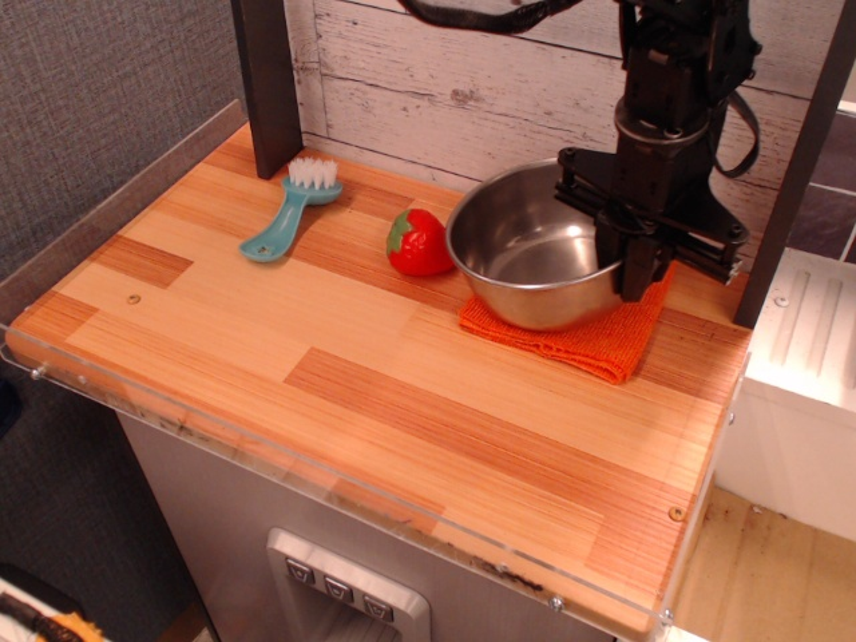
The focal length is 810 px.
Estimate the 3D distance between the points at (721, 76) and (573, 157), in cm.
9.6
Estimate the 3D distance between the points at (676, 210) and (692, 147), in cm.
3.1
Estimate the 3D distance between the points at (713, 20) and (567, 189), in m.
0.135
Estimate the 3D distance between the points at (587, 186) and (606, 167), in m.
0.021
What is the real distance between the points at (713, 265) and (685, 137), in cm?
7.0
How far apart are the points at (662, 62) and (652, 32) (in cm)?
1.8
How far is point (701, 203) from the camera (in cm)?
38.3
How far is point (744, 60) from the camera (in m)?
0.337
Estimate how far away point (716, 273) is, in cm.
38.6
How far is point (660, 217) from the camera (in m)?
0.381
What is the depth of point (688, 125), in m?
0.348
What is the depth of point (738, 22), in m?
0.312
